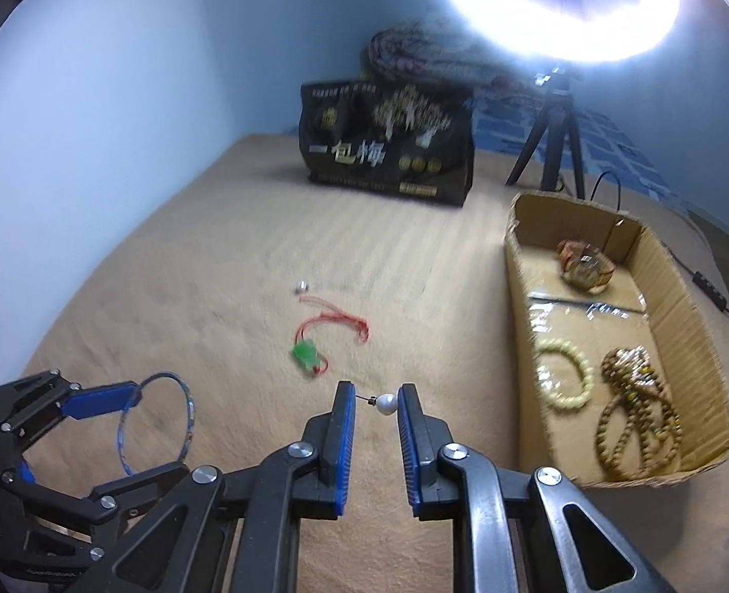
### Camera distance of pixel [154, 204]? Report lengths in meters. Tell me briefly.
Pixel [154, 204] appears at a camera distance of 0.473 meters.

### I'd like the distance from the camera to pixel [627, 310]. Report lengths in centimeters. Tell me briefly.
The depth of pixel [627, 310] is 22.6 centimeters.

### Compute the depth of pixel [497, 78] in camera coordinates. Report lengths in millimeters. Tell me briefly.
The estimated depth of pixel [497, 78] from the camera is 804 millimeters.

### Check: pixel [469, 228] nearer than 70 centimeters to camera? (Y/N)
Y

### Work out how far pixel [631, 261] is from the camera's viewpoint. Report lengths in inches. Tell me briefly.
Measured from the camera, pixel [631, 261] is 10.0 inches away.

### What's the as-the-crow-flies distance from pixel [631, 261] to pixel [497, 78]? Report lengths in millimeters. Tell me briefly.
The estimated distance from pixel [497, 78] to pixel [631, 261] is 910 millimeters.

